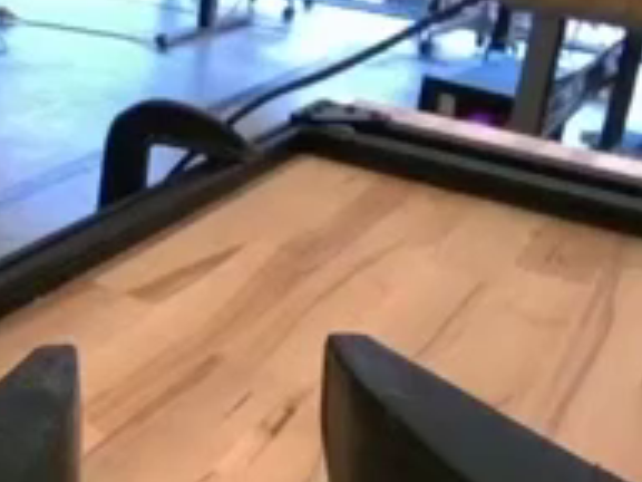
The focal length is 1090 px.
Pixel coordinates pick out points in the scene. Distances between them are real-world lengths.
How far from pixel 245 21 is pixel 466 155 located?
14.582 ft

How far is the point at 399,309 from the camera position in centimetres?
59.6

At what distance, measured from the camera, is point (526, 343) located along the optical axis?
58.2cm

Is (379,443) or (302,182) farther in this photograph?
(302,182)

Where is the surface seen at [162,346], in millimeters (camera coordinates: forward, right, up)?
(511, -76, -50)

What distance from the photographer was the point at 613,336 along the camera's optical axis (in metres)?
0.61

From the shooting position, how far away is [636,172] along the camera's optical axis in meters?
0.85

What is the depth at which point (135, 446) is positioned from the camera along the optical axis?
0.43m

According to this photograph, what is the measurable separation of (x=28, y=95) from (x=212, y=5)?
137.9cm

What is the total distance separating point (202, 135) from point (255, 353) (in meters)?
0.24

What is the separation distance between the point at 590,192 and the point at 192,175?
0.907ft

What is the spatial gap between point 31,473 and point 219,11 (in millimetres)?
5303

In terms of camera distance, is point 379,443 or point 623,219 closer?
point 379,443

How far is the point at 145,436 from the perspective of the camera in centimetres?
43.9

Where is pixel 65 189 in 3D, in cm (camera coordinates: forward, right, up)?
(311.4, -75.3, 15.2)

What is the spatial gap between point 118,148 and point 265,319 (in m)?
0.24

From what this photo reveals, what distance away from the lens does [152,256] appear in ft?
1.99

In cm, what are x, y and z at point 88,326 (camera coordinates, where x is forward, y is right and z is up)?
(51.6, -11.3, -4.1)

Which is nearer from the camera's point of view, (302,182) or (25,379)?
(25,379)

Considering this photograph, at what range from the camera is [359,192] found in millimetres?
764

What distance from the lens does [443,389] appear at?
9.6 centimetres
